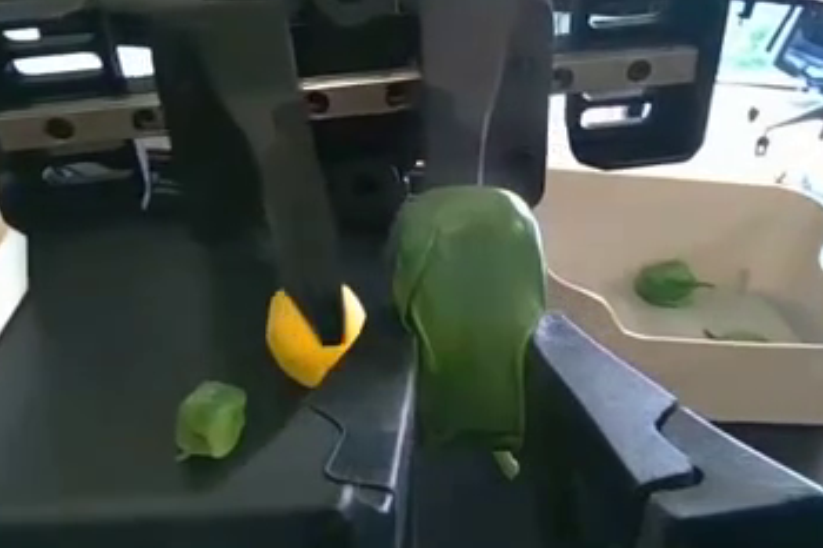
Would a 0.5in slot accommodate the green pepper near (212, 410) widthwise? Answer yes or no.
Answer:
No
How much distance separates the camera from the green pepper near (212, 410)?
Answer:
13.4in
